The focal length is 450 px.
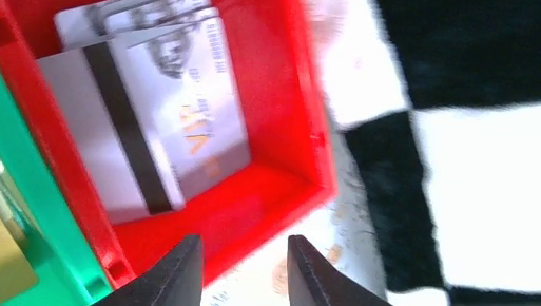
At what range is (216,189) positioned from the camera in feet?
0.818

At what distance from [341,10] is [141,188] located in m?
0.125

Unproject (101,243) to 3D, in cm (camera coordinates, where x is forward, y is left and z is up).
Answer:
(15.7, 6.0, -3.2)

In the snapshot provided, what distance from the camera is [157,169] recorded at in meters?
0.225

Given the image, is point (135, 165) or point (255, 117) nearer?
point (135, 165)

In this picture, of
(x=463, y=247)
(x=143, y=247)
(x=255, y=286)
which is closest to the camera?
(x=143, y=247)

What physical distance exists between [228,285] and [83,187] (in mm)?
183

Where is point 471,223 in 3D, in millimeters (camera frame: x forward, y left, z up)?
(271, -119, -42)

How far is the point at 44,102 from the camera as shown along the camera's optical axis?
135mm

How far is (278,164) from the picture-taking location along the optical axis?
0.818 ft

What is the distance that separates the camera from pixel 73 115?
0.198 meters

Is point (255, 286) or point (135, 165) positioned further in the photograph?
point (255, 286)

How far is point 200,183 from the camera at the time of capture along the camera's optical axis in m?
0.245

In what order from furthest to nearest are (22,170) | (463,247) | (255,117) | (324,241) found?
(324,241)
(463,247)
(255,117)
(22,170)

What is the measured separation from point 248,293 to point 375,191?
0.125 meters

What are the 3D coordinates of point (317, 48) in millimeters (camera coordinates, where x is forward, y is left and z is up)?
(221, -22, 50)

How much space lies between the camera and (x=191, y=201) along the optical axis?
9.54 inches

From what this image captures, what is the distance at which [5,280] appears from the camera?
0.647 feet

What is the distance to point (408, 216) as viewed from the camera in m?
0.280

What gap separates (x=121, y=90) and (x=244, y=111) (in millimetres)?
72

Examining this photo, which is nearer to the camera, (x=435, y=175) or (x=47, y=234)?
(x=47, y=234)

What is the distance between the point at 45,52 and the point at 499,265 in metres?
0.284

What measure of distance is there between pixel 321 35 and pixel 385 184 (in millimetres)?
98
